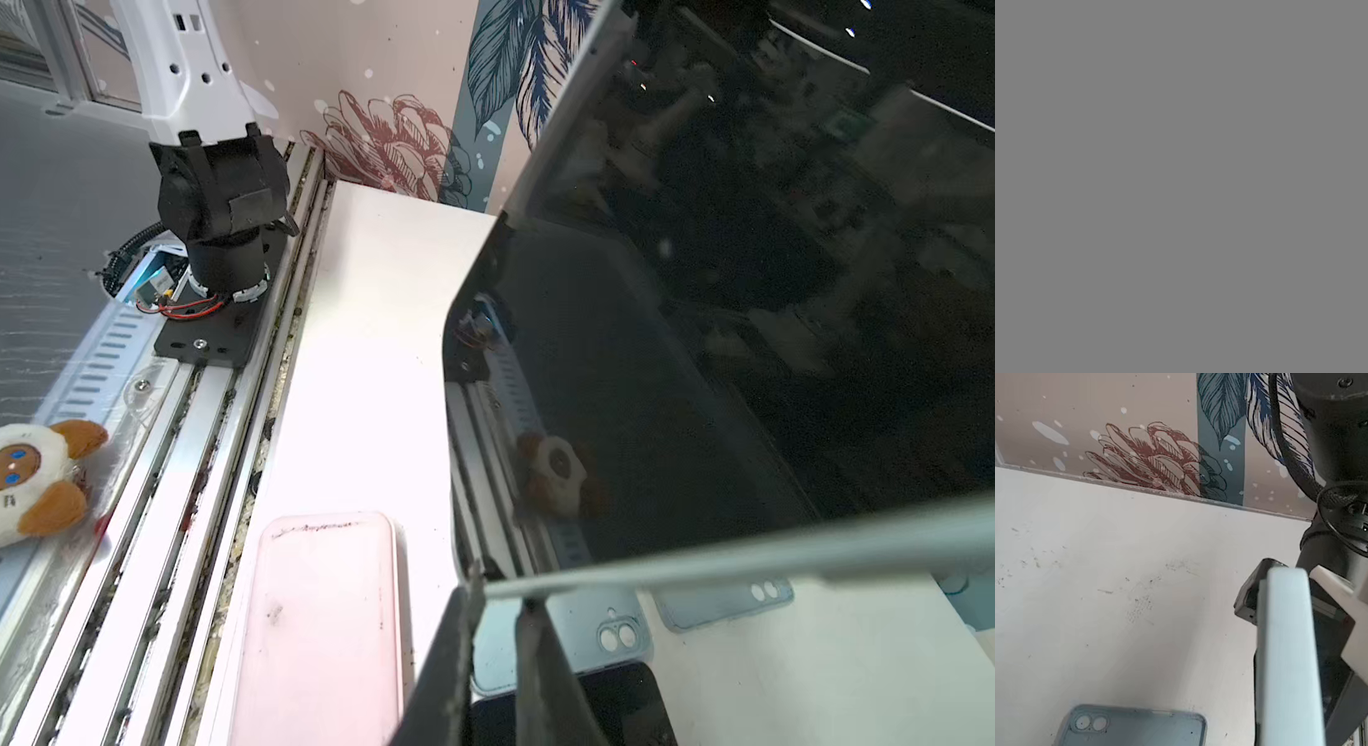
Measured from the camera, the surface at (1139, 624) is 560 mm away.
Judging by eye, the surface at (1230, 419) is 667 mm from the camera.
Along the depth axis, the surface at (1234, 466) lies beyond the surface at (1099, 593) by 130 mm.
